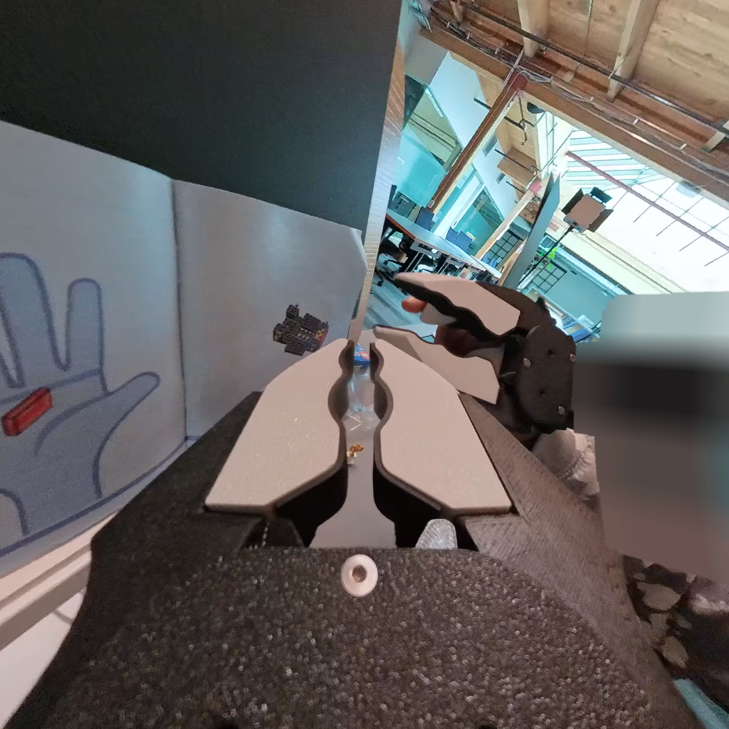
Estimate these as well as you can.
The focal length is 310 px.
Q1. Relative to the camera, is the dark panel located at (196, 98) nearer than the printed black model located at (301, 328)?
A1. Yes.

Q2. what is distance of the spot at pixel (644, 83) to the camera
A2. Roughly 3.593 m.

Q3. Please tell me the depth of the black table located at (354, 504) as seen from the camera.
A3. Roughly 0.372 m.

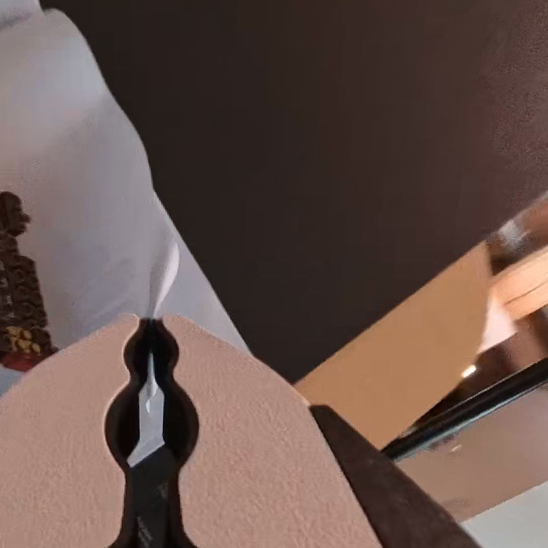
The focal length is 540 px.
Q4. Relative to the camera, is the spot at pixel (199, 429) nearer than the spot at pixel (112, 81)?
A4. Yes.

Q5. what is distance of the spot at pixel (196, 126) to the camera
A5. Roughly 0.186 m.

Q6. Please tell me the depth of the spot at pixel (493, 59) as seen from the camera.
A6. Roughly 0.264 m.

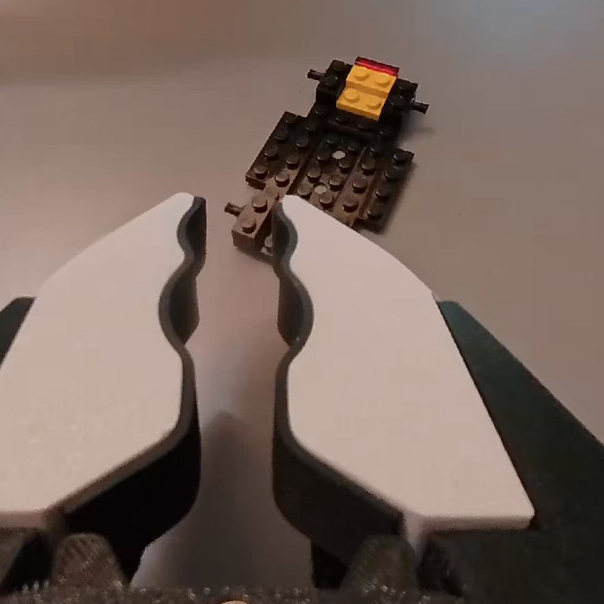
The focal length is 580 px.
Q7. Relative to the camera, is the black lego chassis located at (337, 151) nearer than the spot at pixel (113, 261)?
A7. No.

Q8. what is distance of the spot at pixel (348, 129) to the camera
A8. Roughly 0.198 m.

Q9. Please tell me the depth of the spot at pixel (104, 456) as seen from the camera.
A9. Roughly 0.069 m.

